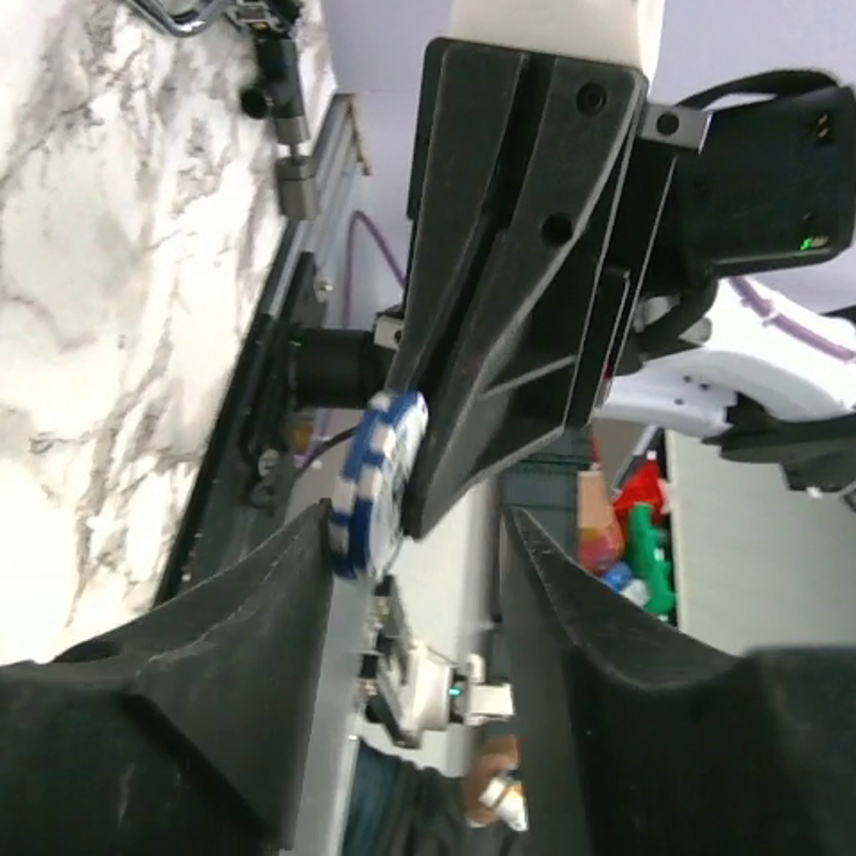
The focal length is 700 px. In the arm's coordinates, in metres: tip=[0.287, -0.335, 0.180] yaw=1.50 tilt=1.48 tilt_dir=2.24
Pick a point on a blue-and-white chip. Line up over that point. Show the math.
Blue-and-white chip: pixel (364, 525)
Where the gripper would land: (395, 522)
Gap right in the picture ≈ -0.021 m
Gap up in the picture ≈ 0.004 m
Picture right, in the arm's axes = (cos(yaw), sin(yaw)) = (cos(1.50), sin(1.50)) = (0.071, 0.997)
Picture up, in the arm's axes = (-sin(yaw), cos(yaw)) = (-0.997, 0.071)
Move = gap right × picture right + gap up × picture up = -0.021 × (0.071, 0.997) + 0.004 × (-0.997, 0.071) = (-0.005, -0.021) m
Goal = tip + move = (0.287, -0.335) + (-0.005, -0.021) = (0.282, -0.356) m
Distance to move = √((-0.005)² + (-0.021)²) = 0.022 m
Already lined up (within 0.02 m)? 0.022 ≥ 0.02, so no
